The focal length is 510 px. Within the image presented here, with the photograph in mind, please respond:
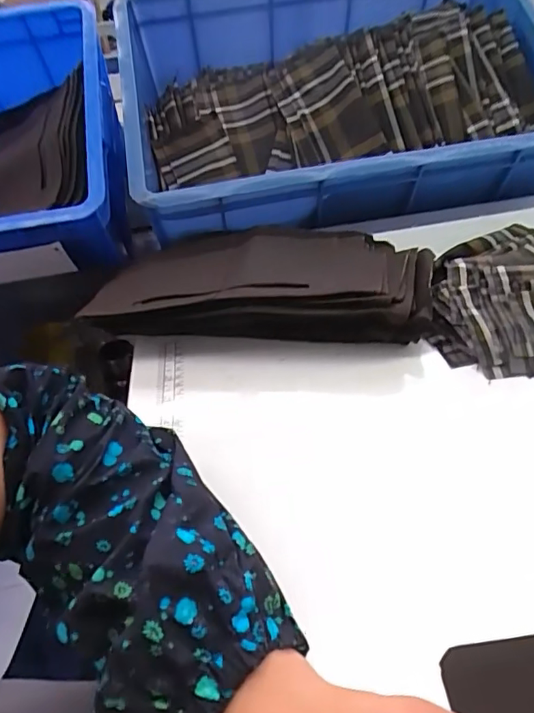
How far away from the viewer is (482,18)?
66.7cm

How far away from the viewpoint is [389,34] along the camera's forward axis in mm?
637

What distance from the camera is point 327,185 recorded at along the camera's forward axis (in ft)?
1.850

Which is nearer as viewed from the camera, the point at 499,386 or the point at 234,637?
the point at 234,637

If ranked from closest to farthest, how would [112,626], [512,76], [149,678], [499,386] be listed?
[149,678] < [112,626] < [499,386] < [512,76]

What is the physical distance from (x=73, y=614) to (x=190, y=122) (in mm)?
563

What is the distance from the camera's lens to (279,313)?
42.1 cm

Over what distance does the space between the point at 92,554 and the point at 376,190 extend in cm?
48.7

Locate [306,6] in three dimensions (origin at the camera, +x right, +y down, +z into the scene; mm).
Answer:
(55, -493, 724)

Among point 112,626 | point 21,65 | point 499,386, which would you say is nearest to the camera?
point 112,626

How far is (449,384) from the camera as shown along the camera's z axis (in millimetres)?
406

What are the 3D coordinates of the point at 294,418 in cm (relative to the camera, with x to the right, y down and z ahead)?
(2.2, 5.1, 42.6)

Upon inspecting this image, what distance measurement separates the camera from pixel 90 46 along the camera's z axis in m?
0.584

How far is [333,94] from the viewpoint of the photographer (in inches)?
25.19

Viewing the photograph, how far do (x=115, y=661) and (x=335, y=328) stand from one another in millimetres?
284

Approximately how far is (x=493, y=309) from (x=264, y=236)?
23.6 cm

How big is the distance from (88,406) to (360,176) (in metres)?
0.401

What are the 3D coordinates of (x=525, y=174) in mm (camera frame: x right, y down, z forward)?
(304, -214, 605)

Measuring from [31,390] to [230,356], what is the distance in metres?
0.192

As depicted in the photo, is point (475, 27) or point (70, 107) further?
point (475, 27)

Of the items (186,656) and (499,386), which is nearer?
(186,656)

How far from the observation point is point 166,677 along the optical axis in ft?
0.693

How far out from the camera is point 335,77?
63.0cm
